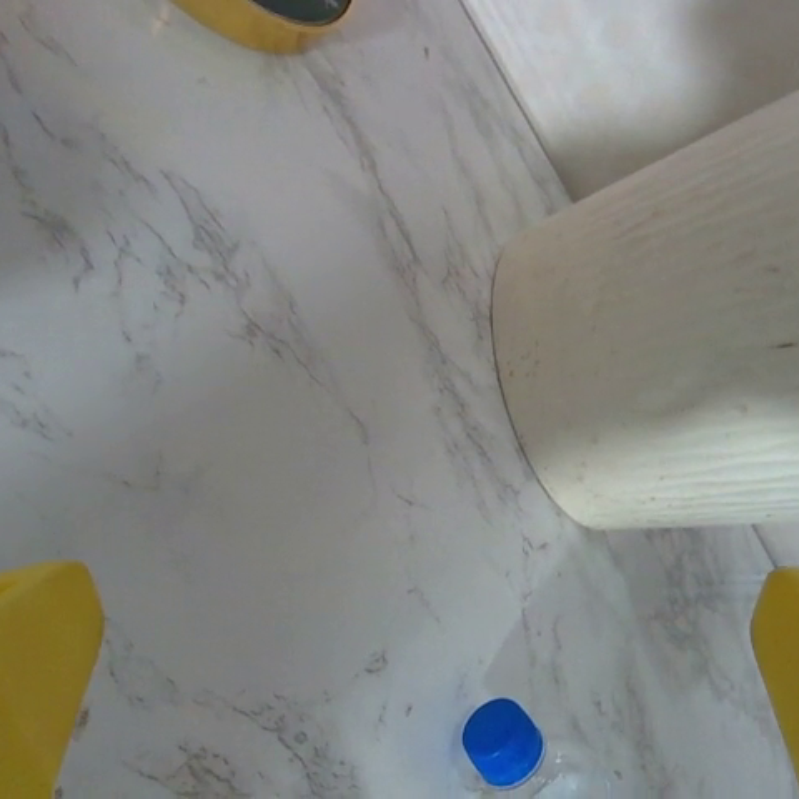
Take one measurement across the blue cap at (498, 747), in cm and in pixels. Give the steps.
Physical span ≈ 3.1 cm
Edge pixels: (473, 768), (533, 720)
Span in pixels = √((533 − 473)² + (768 − 720)²) = 77 px
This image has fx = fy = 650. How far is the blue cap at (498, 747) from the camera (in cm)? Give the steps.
Depth = focal length × physical span ÷ span in pixels = 650 × 3.1 ÷ 77 = 26.2 cm
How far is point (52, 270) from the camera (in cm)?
19.3
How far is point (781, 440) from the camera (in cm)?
30.4
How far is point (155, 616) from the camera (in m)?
0.194
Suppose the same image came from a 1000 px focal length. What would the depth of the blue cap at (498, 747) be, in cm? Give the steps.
Depth = focal length × physical span ÷ span in pixels = 1000 × 3.1 ÷ 77 = 40.3 cm
